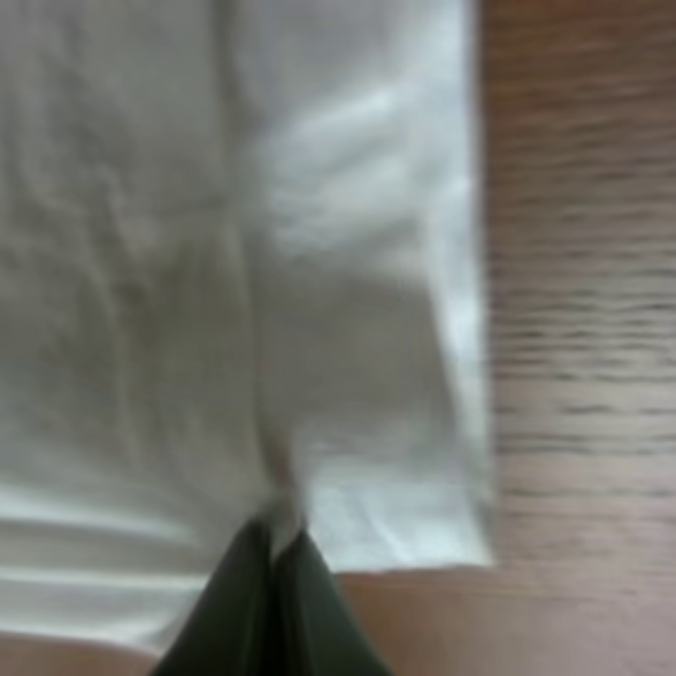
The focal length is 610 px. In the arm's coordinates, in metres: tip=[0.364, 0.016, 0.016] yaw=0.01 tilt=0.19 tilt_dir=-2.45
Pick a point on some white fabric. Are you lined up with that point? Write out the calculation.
White fabric: pixel (81, 312)
Spot straight below the gripper: (289, 456)
Gap right in the picture ≈ -0.037 m
Gap up in the picture ≈ 0.027 m
Picture right, in the arm's axes = (cos(yaw), sin(yaw)) = (cos(0.01), sin(0.01)) = (1.000, 0.010)
Picture up, in the arm's axes = (-sin(yaw), cos(yaw)) = (-0.010, 1.000)
Move = gap right × picture right + gap up × picture up = -0.037 × (1.000, 0.010) + 0.027 × (-0.010, 1.000) = (-0.037, 0.027) m
New position = tip + move = (0.364, 0.016) + (-0.037, 0.027) = (0.327, 0.043) m
Distance to move = √((-0.037)² + 0.027²) = 0.046 m
Lined up (within 0.02 m)? 0.046 ≥ 0.02, so no
